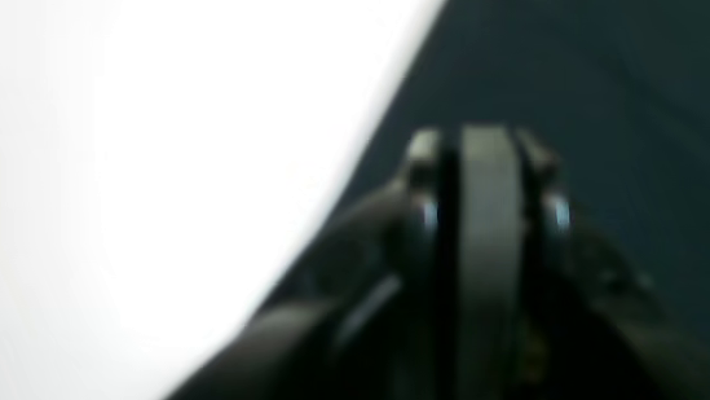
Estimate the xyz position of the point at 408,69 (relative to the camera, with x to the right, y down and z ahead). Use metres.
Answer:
(0.020, -0.047, 0.256)

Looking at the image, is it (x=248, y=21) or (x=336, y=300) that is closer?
(x=336, y=300)

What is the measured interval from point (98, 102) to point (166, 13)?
0.04 metres

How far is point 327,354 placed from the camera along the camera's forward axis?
77mm

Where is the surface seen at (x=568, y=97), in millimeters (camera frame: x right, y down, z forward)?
(84, -40, 269)

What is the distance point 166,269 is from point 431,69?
0.12 metres

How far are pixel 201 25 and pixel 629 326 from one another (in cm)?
19.9

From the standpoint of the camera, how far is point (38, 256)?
0.20 meters

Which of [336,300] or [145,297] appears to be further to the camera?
[145,297]

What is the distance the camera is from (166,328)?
20.5cm

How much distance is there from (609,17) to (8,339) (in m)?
0.25

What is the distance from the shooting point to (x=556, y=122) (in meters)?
0.26

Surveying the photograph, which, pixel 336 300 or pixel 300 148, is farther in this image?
pixel 300 148

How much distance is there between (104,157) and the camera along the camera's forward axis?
21.9 cm

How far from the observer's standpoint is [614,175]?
26.1 centimetres

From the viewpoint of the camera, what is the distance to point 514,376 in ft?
0.33

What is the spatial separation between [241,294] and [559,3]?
0.18m

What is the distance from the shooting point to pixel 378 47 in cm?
25.6

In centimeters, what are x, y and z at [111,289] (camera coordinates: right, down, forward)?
(-6.5, 2.5, 20.6)

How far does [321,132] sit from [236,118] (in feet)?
0.09

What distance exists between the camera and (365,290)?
86 mm
